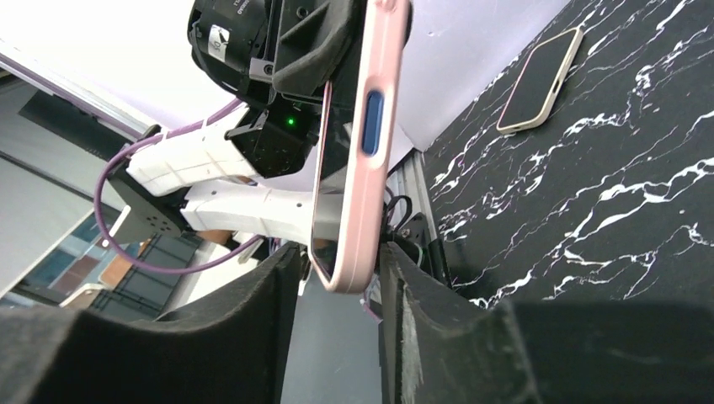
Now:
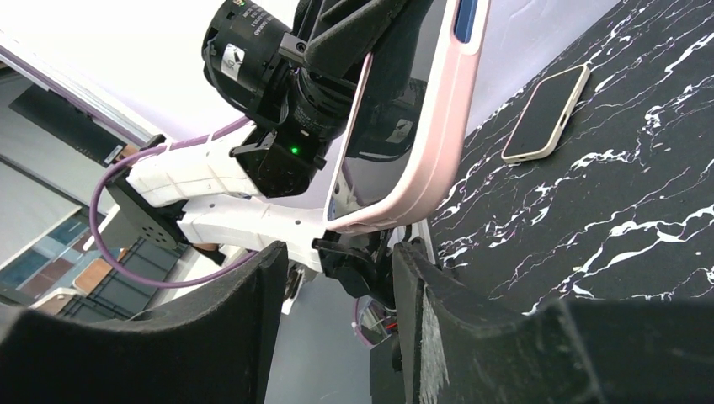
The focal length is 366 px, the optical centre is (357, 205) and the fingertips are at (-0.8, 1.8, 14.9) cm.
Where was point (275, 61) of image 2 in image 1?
[260, 39]
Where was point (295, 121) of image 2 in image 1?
[285, 100]
